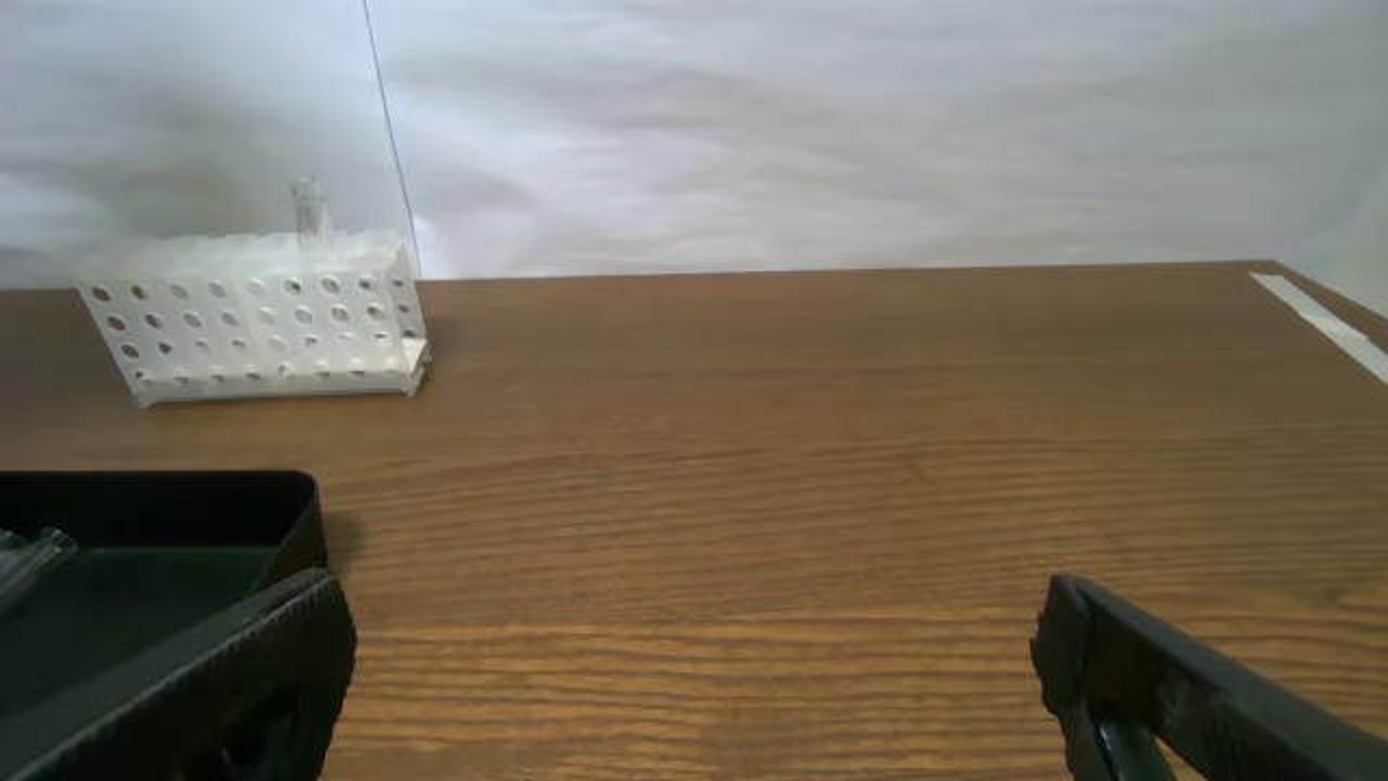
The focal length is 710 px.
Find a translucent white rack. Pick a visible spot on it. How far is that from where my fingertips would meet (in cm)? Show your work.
Where the fingertips would meet: at (692, 615), depth ≈ 9.9 cm
Translucent white rack: at (239, 315), depth ≈ 44.3 cm
Forward = object depth - fingertip depth = 44.3 - 9.9 = 34.4 cm
Right of the fingertips ≈ -28.3 cm
Down from the fingertips ≈ -8.2 cm
Straight-line distance = √(forward² + right² + down²) = √(34.4² + (-28.3)² + (-8.2)²) = 45.3 cm
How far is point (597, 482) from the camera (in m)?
0.391
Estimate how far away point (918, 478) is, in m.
0.390
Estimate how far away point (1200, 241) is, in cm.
63.3
